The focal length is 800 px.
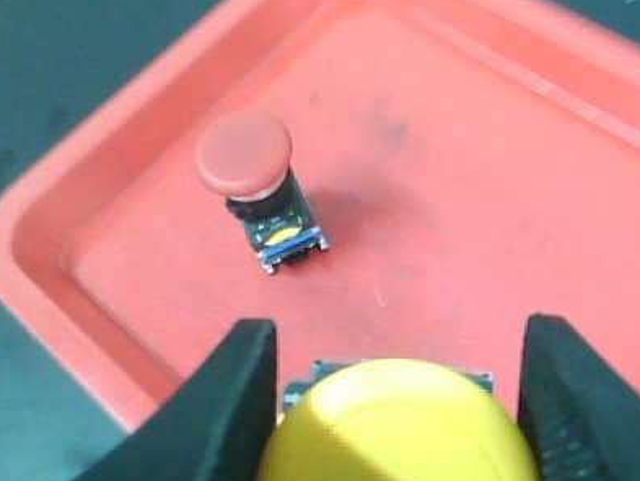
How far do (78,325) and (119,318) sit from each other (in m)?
0.027

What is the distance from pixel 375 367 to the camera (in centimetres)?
10.1

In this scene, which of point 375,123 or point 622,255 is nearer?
point 622,255

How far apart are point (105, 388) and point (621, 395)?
26.9cm

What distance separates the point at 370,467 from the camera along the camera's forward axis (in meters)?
0.081

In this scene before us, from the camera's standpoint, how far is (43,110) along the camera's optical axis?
442mm

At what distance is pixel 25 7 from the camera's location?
0.479 metres

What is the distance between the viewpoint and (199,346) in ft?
1.192

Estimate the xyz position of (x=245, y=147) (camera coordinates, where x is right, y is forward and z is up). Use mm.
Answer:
(-28, 310, 35)

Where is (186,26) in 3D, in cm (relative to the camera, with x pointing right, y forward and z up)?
(-7.3, 45.0, 11.8)

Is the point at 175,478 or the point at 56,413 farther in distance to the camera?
the point at 56,413

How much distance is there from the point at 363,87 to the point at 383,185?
0.193 feet

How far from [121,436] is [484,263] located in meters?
0.167

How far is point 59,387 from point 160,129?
0.123 metres

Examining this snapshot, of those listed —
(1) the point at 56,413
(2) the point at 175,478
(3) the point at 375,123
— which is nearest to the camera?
(2) the point at 175,478

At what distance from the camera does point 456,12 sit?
1.317 feet

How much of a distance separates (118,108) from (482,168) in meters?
0.172

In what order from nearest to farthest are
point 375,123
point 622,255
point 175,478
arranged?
point 175,478 → point 622,255 → point 375,123

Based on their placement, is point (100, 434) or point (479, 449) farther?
point (100, 434)

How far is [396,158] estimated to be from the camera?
1.257 feet

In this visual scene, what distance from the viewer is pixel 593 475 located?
8.8 centimetres

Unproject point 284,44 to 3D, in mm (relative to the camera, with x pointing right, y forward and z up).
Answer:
(-19, 419, 102)

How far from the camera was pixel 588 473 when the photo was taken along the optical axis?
0.090 m
